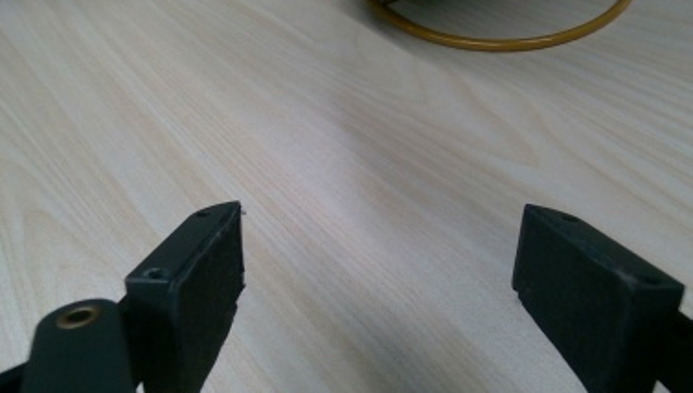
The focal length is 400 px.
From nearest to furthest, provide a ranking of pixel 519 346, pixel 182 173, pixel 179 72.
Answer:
pixel 519 346
pixel 182 173
pixel 179 72

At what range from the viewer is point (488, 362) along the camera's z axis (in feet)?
0.425

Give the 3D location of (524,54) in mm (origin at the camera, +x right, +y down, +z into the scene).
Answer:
(88, -71, 199)

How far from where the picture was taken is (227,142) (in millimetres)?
187

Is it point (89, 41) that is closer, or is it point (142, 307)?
point (142, 307)

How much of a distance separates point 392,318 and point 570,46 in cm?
16.2

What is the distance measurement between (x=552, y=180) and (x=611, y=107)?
0.051m

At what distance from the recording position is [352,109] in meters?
0.191

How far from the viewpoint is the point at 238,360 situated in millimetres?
136

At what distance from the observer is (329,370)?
13.3cm

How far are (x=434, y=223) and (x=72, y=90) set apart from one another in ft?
0.676

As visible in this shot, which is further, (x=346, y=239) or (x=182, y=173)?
(x=182, y=173)

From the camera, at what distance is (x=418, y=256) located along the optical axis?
150 millimetres

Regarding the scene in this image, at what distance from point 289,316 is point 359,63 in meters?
0.131

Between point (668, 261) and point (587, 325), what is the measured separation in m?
0.096

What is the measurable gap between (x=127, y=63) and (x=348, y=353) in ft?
0.657

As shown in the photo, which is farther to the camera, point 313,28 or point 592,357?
point 313,28

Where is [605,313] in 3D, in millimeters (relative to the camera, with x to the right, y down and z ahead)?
(44, 20, 69)

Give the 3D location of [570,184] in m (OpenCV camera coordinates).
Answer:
(0.089, -0.005, 0.160)

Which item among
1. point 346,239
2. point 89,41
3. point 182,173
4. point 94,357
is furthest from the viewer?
point 89,41

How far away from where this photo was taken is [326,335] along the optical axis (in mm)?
138

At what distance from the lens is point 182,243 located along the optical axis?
75 mm

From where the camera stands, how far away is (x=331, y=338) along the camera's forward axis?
0.451 feet
